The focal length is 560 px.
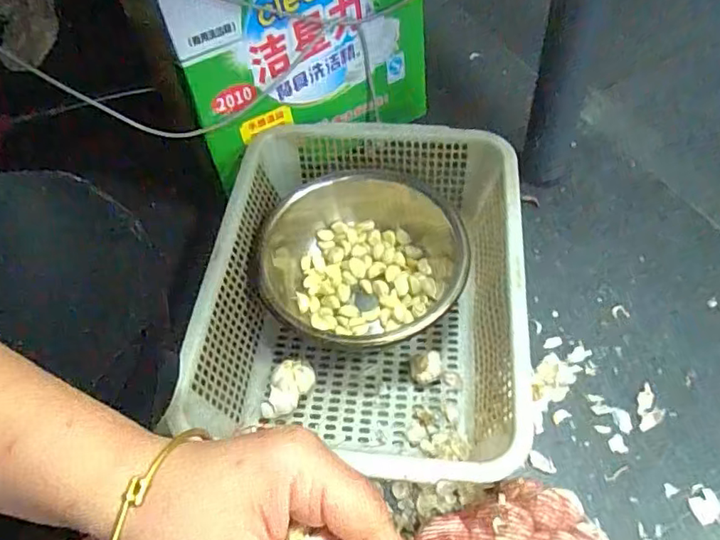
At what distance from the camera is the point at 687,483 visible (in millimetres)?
637

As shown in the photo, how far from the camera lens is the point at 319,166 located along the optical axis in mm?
844

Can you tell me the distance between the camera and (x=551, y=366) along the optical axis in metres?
0.720

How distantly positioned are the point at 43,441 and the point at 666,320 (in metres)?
0.752

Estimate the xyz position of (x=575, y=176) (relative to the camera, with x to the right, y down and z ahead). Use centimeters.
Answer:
(34.7, -15.0, 90.2)

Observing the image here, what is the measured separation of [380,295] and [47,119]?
488 millimetres

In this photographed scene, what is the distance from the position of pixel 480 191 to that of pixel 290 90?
1.018ft

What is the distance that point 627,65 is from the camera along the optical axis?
105.6 centimetres

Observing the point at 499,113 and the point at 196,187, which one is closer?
the point at 196,187

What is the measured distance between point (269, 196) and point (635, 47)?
2.580 ft

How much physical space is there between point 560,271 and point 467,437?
0.291 meters

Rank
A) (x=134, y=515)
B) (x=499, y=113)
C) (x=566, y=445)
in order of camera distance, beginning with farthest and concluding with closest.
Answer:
1. (x=499, y=113)
2. (x=566, y=445)
3. (x=134, y=515)

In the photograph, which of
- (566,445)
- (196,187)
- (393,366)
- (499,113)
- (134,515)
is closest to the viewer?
(134,515)

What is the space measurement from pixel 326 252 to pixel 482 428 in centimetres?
33.2

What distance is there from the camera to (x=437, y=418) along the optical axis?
696mm

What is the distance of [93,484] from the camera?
23.1 cm

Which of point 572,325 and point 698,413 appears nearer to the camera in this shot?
point 698,413

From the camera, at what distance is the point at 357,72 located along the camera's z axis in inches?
33.21

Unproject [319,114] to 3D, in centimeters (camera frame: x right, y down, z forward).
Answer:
(-6.2, -23.6, 85.2)

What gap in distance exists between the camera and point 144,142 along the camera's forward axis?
0.774 meters

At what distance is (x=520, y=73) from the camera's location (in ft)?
3.611

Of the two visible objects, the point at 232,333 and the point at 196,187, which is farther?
the point at 196,187

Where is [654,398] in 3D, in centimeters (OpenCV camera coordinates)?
(36.0, 15.7, 68.7)
